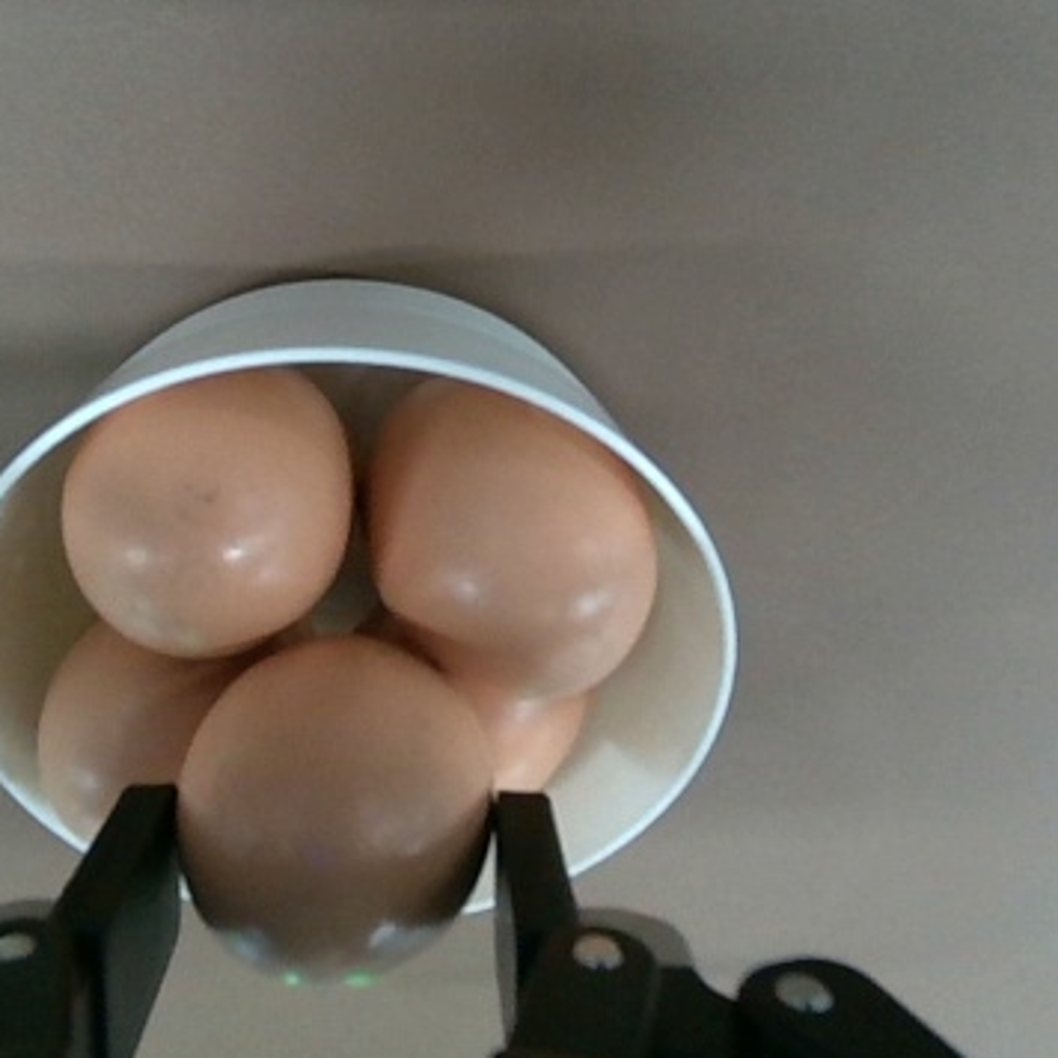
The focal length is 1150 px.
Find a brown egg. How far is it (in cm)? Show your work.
Location: (212, 488)
Opposite edges: (67, 540), (351, 493)
Apparent span = √((351 − 67)² + (540 − 493)²) = 288 px
Physical span ≈ 3.8 cm
Distance = focal length × physical span ÷ apparent span = 1150 × 3.8 ÷ 288 = 15.2 cm
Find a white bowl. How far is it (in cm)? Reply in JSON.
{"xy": [364, 340], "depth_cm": 14.3}
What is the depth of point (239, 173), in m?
0.174
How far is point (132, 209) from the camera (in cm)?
17.6
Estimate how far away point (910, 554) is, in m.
0.216
